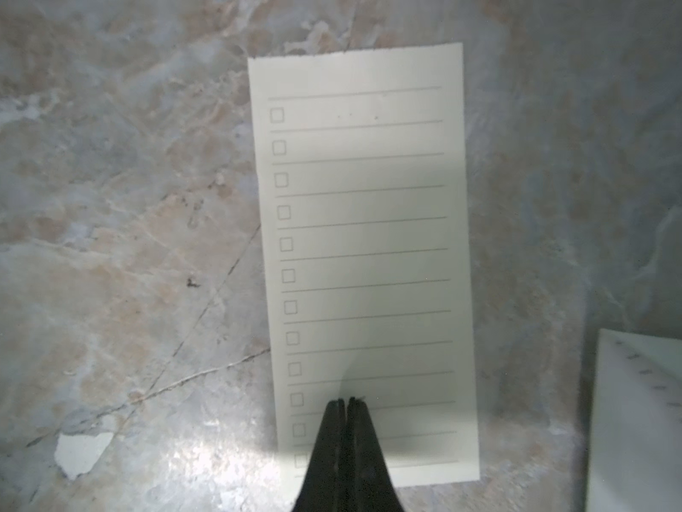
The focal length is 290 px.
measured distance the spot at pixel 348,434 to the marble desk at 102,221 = 3.9 in
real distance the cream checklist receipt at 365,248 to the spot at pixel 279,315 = 1.4 in
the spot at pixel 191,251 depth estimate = 3.7 in
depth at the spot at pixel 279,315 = 3.8 in
